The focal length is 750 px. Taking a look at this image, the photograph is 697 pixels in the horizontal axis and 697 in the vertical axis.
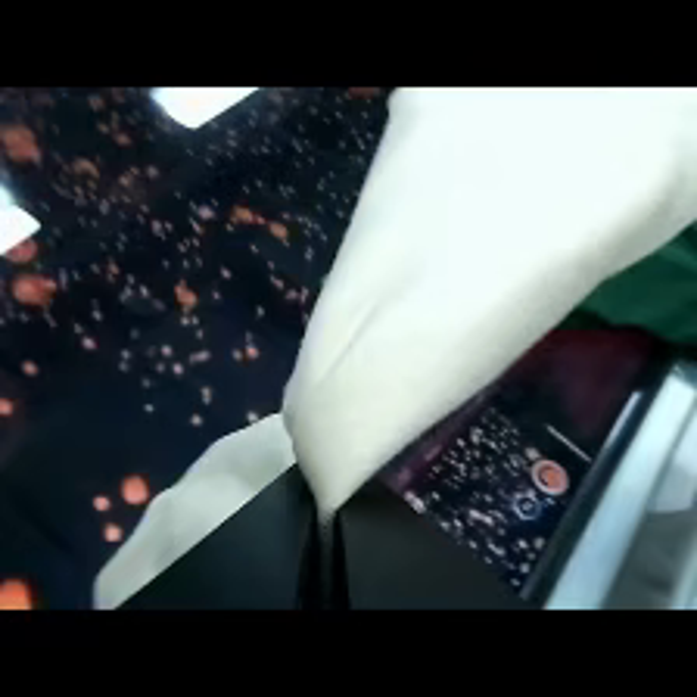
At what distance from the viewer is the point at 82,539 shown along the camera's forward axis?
653 mm

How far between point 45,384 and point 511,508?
0.477 meters

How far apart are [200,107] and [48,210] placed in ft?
0.906

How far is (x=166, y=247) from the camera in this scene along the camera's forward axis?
86.3 cm

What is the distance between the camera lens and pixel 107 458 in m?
0.699

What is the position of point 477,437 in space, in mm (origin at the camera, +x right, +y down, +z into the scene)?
(160, 80, 785)

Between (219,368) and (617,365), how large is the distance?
46.5cm

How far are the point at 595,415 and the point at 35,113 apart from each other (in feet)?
2.570

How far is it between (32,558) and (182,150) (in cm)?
55.2

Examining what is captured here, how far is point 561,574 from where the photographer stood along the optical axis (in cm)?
70.2

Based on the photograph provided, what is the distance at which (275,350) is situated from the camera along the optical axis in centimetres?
80.0

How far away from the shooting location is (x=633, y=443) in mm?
812

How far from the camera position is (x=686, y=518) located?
2.507 feet

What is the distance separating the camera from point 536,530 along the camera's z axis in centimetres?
73.4

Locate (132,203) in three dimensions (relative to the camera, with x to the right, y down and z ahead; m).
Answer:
(-0.231, -0.188, 0.896)

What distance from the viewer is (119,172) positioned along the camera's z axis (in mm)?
924

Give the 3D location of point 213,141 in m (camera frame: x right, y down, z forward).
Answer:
(-0.147, -0.289, 0.985)

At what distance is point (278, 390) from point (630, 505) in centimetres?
37.8
